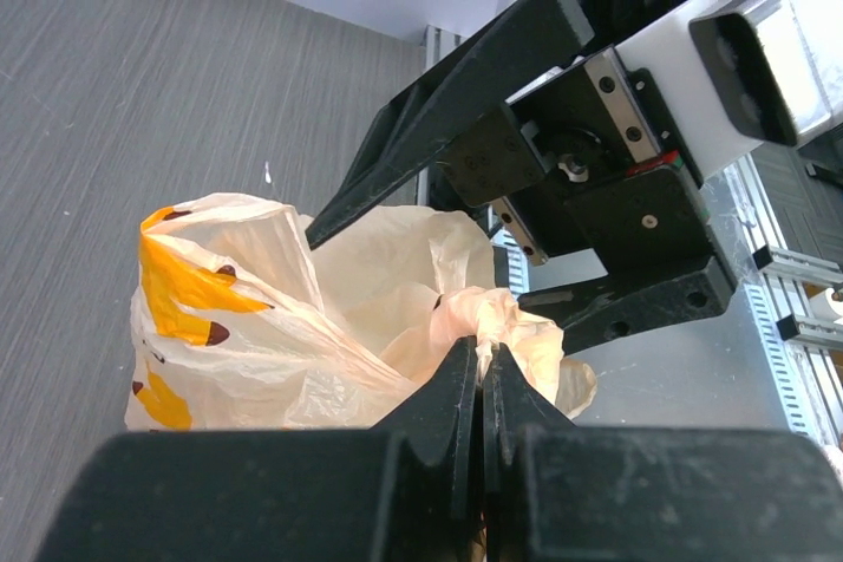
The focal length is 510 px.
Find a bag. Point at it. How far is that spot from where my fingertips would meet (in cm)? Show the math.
Where the fingertips would meet: at (475, 348), depth ≈ 14.9 cm
Bag: at (289, 337), depth ≈ 17.0 cm
Ahead = object depth − fingertip depth = 17.0 − 14.9 = 2.1 cm
Right of the fingertips ≈ -6.2 cm
Down from the fingertips ≈ -0.1 cm
Distance = √(ahead² + right² + down²) = √(2.1² + (-6.2)² + (-0.1)²) = 6.5 cm
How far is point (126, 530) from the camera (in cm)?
3.0
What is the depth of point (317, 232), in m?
0.180
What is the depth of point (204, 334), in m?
0.168
